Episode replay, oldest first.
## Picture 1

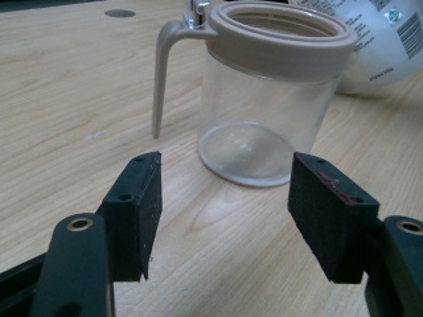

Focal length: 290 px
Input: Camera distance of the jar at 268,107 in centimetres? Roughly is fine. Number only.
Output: 15
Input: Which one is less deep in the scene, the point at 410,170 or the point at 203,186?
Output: point at 203,186
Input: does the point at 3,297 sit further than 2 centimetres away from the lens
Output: Yes.
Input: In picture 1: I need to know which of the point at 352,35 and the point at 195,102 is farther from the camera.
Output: point at 195,102
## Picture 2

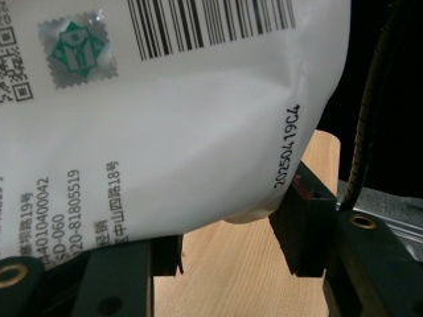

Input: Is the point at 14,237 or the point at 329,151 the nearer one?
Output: point at 14,237
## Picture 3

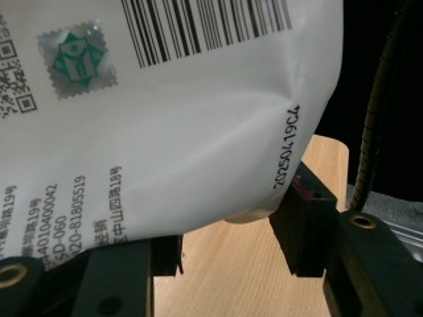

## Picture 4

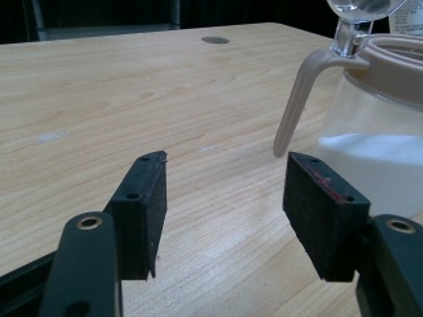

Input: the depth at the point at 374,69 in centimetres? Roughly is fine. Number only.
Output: 15
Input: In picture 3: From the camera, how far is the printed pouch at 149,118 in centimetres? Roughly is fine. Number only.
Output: 7
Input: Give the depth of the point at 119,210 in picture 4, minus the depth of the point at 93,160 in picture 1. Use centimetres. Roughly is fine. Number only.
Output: -12
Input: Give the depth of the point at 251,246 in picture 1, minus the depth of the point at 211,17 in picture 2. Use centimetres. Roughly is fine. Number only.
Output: 9
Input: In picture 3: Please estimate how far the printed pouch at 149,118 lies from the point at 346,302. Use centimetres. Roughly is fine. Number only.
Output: 6
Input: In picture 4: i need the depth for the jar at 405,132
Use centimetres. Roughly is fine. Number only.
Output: 15
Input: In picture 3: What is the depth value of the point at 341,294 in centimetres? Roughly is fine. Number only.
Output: 7
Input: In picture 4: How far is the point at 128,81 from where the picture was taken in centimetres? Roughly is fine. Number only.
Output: 32
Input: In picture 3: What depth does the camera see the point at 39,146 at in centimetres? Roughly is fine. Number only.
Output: 7
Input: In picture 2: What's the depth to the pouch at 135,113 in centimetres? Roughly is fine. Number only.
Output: 6
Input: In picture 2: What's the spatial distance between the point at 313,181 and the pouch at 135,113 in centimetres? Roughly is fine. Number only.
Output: 5
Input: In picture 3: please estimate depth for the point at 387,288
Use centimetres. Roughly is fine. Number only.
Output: 5
